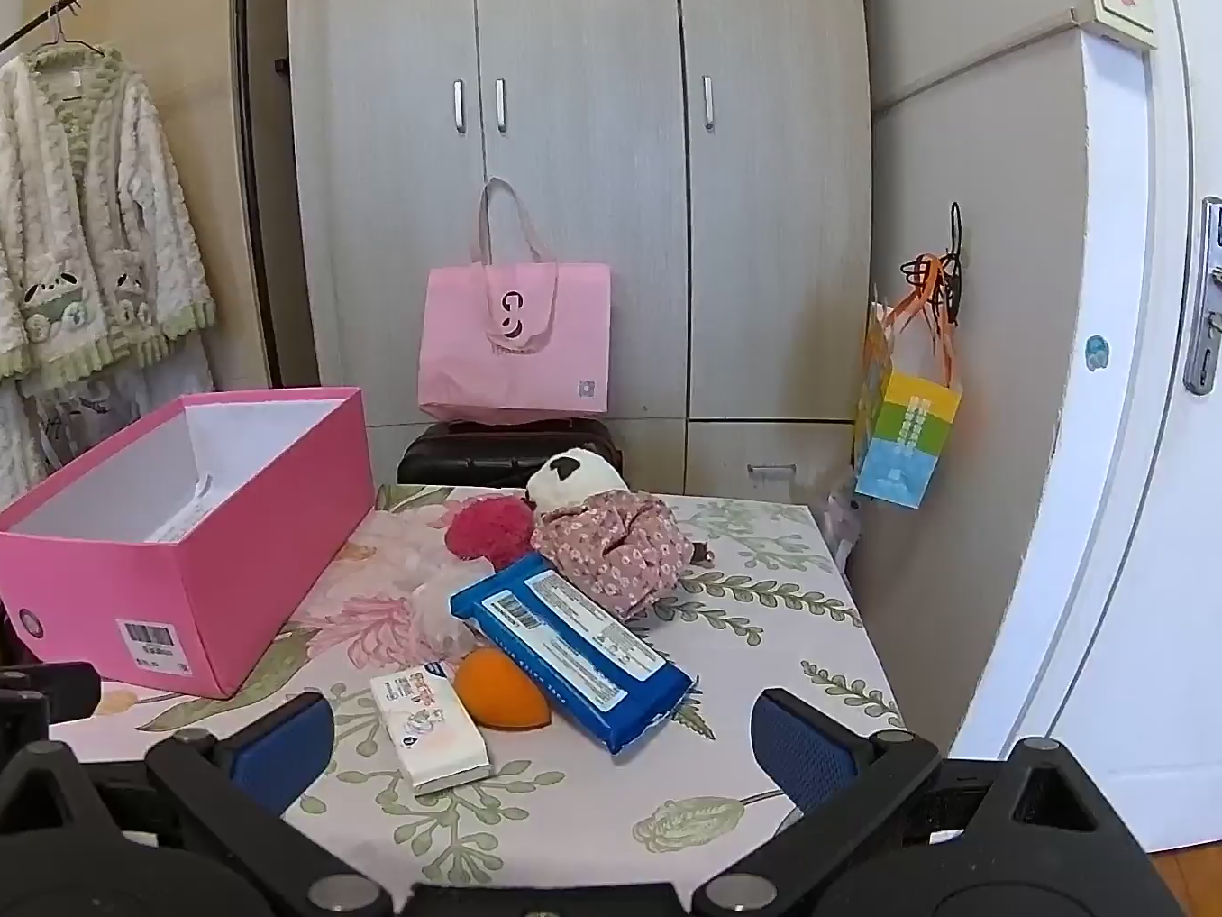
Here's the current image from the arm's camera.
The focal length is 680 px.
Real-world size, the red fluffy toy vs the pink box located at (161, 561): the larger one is the pink box.
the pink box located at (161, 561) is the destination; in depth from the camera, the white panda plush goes closer
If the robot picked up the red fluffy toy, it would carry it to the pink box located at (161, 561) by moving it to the left in the frame.
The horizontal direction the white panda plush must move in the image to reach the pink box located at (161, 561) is left.
